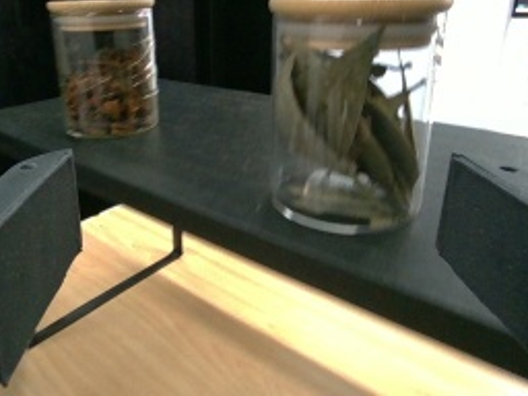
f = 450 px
[request] Numbering them 1 and 2 from the right in this photo, which gets number 1, the lid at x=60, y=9 or the jar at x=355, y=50?
1. the jar
2. the lid
[reply] 1
[request] Scanning the photo from the right edge inward, does the jar show up earlier than the lid?
1. no
2. yes
[reply] 2
[request] If the gripper always grabs whichever remaining object is closest to the camera, would it grab the jar earlier than the lid?
1. yes
2. no
[reply] 1
[request] Is it true that the lid is closer to the camera than the jar?
1. yes
2. no
[reply] 2
